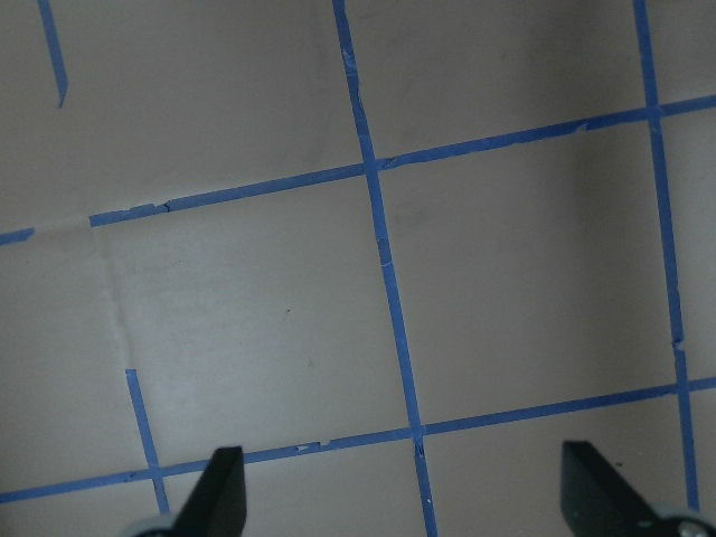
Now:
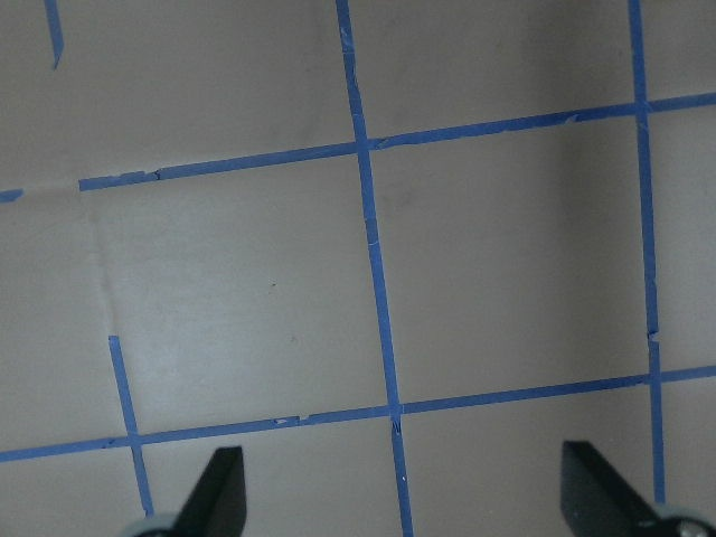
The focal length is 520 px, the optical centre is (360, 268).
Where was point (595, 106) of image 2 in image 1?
[606, 113]
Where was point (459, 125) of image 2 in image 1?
[467, 140]
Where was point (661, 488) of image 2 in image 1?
[695, 504]
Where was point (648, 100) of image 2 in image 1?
[660, 103]
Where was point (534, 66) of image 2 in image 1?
[541, 76]
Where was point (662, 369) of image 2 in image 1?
[690, 378]
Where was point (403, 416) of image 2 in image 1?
[425, 438]
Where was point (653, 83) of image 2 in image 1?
[665, 86]
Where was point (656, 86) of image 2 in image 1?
[667, 89]
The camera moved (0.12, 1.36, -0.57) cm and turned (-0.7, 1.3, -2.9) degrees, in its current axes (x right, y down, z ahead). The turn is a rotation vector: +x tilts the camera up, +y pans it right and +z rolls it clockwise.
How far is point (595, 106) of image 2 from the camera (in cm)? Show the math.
Match in image 1: (606, 113)
Lens distortion: small
Without the rotation = (606, 113) rotated by (0.7, -1.3, 2.9) degrees = (600, 120)
Shift in y = 120 − 106 = 14 px
Pixels from centre = 120 − 268 = -148 px
Depth = (focal length × move down − pixels from centre × move ahead) / shift = (520 × 1.36 − (-148) × (-0.57)) / 14 = (707.2 − 84.36) / 14 = 622.84 / 14 = 44.5 cm
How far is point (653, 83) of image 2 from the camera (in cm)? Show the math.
Match in image 1: (665, 86)
Lens distortion: small
Without the rotation = (665, 86) rotated by (0.7, -1.3, 2.9) degrees = (659, 97)
Shift in y = 97 − 83 = 14 px
Pixels from centre = 97 − 268 = -171 px
Depth = (focal length × move down − pixels from centre × move ahead) / shift = (520 × 1.36 − (-171) × (-0.57)) / 14 = (707.2 − 97.47) / 14 = 609.73 / 14 = 43.6 cm
